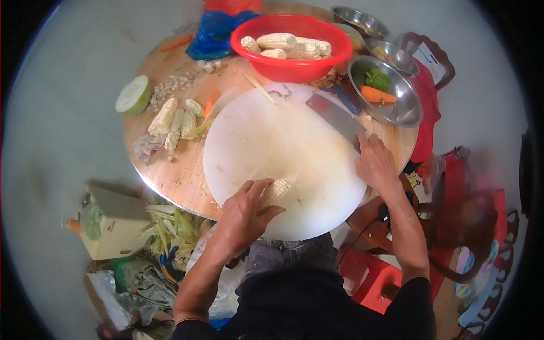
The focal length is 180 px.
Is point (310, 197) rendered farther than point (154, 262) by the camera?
No

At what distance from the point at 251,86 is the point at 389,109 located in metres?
0.488

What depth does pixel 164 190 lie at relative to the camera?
429 mm

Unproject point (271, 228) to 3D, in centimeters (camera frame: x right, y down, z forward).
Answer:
(1.1, 12.3, 37.6)

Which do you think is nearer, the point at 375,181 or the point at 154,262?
the point at 375,181

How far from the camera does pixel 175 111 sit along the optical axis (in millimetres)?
418

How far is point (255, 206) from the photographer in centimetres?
29.0

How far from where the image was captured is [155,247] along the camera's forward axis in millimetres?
809

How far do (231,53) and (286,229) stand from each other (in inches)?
24.50

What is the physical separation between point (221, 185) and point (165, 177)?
0.616 ft

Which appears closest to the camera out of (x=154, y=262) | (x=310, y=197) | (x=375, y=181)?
(x=375, y=181)

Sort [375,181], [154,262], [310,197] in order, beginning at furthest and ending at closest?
[154,262] > [310,197] > [375,181]

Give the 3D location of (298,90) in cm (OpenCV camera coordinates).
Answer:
(9.4, -23.9, 45.8)

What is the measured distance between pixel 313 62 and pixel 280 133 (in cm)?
23.1

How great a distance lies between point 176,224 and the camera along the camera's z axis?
2.548ft

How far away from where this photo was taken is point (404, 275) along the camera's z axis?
255 millimetres

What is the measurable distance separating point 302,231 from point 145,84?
67.2 centimetres

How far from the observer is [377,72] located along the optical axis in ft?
1.468

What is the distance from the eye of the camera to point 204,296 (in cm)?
26.0

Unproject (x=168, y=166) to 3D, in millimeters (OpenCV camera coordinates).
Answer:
(-282, -22, 446)

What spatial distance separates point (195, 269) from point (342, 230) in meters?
1.001

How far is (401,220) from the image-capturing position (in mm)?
268
